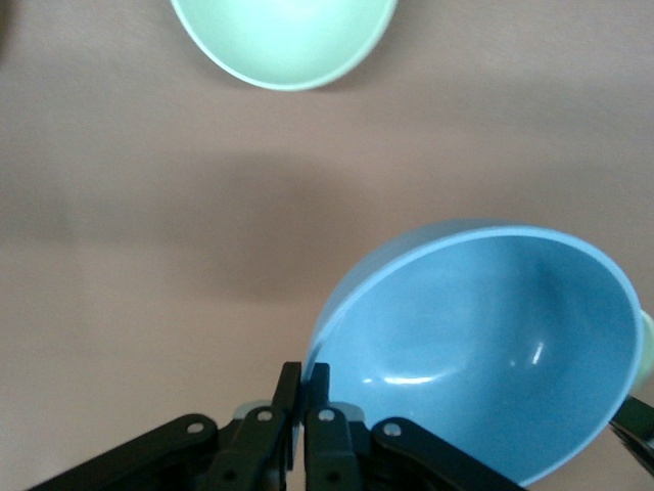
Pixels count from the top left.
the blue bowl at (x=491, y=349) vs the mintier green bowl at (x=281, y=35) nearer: The blue bowl
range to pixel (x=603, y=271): 13.1 cm
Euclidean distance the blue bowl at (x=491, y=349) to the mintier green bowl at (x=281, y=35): 23.9 cm
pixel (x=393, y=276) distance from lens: 17.4 cm
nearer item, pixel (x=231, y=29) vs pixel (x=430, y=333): Pixel (x=430, y=333)
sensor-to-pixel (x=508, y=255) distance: 16.7 cm
